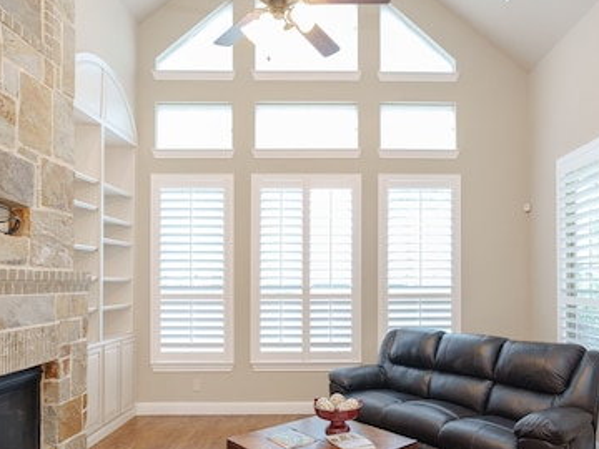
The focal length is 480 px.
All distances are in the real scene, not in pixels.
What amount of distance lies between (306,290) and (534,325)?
2.44 m

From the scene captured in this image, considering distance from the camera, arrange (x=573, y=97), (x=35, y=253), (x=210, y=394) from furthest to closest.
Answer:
(x=210, y=394) → (x=573, y=97) → (x=35, y=253)

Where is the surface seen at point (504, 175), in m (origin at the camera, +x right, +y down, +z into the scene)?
(2.24, -0.52, 5.08)

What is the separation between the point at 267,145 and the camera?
5.28 m

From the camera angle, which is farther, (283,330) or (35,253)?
(283,330)

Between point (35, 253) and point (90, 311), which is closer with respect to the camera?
point (35, 253)

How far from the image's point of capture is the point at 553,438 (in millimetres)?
2566

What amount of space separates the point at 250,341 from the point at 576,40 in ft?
13.8

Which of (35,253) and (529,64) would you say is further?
(529,64)

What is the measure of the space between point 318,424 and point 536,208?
3281 millimetres

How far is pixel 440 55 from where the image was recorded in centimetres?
530

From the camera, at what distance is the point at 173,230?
204 inches

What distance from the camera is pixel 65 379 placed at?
11.0 feet

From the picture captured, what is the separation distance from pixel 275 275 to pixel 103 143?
2034 mm

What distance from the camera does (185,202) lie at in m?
5.19

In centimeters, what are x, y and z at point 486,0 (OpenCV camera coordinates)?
(183, -214, 470)

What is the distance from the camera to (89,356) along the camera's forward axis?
416 cm

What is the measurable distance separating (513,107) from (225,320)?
386 cm

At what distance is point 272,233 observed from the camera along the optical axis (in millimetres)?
5091

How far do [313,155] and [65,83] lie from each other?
2419mm

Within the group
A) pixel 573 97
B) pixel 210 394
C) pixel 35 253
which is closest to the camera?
pixel 35 253

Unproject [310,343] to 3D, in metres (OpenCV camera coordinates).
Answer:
(0.12, 1.28, 4.97)

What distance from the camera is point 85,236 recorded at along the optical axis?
4.38m
